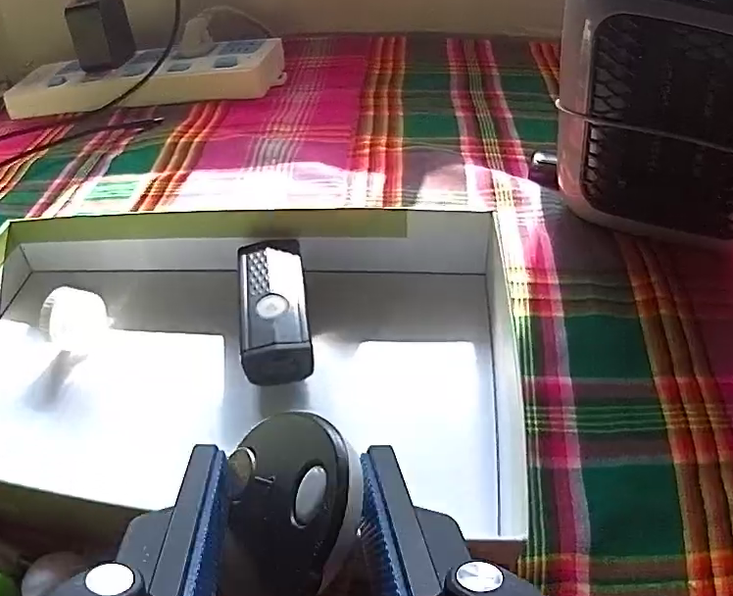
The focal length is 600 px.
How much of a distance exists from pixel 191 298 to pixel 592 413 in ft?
0.59

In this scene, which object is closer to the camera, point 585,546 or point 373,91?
point 585,546

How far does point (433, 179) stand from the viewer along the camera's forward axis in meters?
0.34

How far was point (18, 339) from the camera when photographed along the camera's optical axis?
25.4 cm

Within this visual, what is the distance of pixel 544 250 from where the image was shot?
0.941 feet

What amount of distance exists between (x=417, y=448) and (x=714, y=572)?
117 mm

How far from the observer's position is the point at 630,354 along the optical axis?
23.6 cm

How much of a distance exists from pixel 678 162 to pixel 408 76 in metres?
0.26

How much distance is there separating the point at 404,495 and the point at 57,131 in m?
0.46

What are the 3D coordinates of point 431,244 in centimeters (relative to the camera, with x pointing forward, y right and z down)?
(26.3, 2.9, -2.3)

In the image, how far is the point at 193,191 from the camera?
34.0 centimetres

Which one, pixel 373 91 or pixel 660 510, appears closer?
pixel 660 510

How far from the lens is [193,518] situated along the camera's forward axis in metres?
0.09

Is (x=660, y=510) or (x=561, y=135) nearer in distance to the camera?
(x=660, y=510)

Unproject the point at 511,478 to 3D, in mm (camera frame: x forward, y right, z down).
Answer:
(175, 45, 54)

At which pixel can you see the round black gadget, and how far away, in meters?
[291,498], 0.106 meters

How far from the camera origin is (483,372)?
230mm

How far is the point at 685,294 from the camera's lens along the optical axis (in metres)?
0.26

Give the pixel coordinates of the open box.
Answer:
[507, 400]
